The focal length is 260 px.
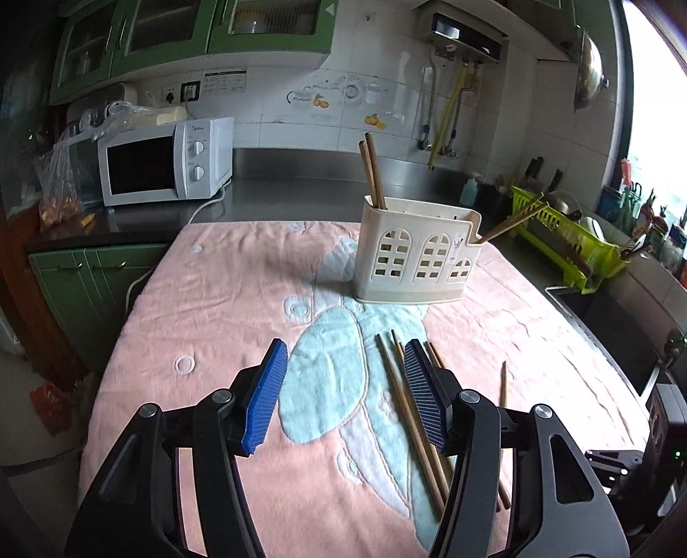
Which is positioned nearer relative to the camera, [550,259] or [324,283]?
[324,283]

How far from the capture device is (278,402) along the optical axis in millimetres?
238

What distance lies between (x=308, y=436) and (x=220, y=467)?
0.641ft

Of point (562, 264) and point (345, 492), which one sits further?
point (562, 264)

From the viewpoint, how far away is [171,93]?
27.59 inches

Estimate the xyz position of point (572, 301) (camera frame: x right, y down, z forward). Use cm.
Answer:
(61.8, 6.6, 52.6)

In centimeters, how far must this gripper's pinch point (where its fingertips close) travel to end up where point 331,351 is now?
18.5

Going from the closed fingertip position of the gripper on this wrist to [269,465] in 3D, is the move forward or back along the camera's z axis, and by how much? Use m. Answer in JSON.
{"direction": "forward", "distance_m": 0.051}

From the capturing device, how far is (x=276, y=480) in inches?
6.73

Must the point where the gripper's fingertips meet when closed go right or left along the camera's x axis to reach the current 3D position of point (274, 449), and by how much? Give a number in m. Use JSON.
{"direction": "left", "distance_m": 0.064}

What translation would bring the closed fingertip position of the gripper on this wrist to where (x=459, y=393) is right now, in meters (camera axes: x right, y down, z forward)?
(0.037, 0.003, -0.056)

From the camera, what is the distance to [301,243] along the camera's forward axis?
51.6 cm

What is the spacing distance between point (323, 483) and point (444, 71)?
4.565 feet

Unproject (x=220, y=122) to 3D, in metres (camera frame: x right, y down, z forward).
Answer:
(-0.381, -0.468, 0.635)

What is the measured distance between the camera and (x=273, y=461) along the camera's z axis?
18.6cm

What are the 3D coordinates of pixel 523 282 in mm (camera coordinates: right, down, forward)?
(414, 11, 519)

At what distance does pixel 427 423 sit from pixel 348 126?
3.725ft

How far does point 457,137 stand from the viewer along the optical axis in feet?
3.490

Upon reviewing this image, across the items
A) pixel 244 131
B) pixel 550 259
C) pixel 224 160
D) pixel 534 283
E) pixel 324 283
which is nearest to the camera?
pixel 324 283

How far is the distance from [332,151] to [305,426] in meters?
1.040

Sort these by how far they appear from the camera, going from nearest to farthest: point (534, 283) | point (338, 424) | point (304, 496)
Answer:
point (304, 496), point (338, 424), point (534, 283)

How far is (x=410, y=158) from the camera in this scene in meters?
1.114

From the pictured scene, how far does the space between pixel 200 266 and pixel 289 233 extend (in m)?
0.207

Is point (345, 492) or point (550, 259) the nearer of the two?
point (345, 492)

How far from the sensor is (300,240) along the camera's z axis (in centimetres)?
52.7

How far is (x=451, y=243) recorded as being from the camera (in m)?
0.352

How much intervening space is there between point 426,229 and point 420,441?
0.831ft
